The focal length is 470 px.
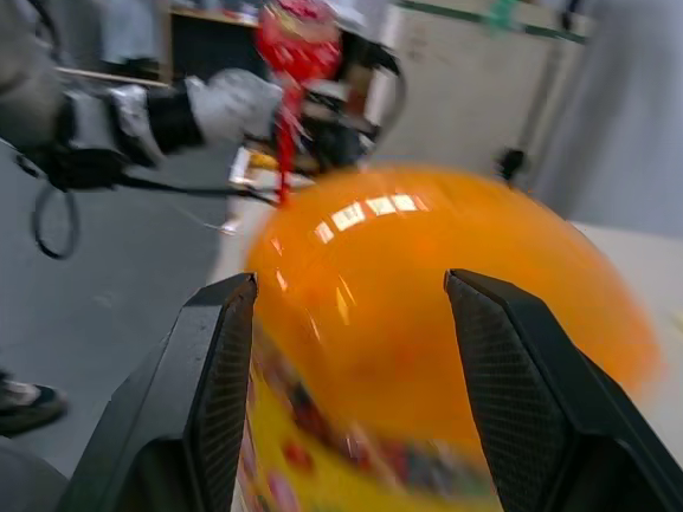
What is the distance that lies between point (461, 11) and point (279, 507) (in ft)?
3.045

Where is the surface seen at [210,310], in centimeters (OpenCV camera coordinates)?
(-2.2, 0.9, 7.8)

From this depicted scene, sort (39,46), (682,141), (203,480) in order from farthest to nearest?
(682,141) → (39,46) → (203,480)

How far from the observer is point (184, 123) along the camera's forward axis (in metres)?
0.384

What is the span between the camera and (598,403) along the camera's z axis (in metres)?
0.062

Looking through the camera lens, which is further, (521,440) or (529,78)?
(529,78)

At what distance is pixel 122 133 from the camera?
375 mm

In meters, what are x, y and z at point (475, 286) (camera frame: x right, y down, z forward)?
(0.026, 0.006, 0.091)

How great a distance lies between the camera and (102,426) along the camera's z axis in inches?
2.39

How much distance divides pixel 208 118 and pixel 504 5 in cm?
71.4

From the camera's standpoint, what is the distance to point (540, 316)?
75mm

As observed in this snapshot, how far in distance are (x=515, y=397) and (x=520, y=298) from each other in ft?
0.058

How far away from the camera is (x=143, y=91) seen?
0.384 meters

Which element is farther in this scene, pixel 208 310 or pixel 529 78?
pixel 529 78

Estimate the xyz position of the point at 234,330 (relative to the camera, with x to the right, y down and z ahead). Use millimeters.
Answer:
(-18, 13, 80)

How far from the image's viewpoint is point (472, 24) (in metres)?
0.869

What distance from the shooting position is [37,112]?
1.095 feet

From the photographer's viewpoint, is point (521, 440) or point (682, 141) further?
point (682, 141)

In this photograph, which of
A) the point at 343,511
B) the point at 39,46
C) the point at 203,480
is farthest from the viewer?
the point at 39,46

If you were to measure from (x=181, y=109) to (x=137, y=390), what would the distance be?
1.191 feet

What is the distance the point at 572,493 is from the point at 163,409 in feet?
0.181

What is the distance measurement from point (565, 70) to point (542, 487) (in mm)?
992

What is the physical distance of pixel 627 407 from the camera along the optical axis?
0.062 meters
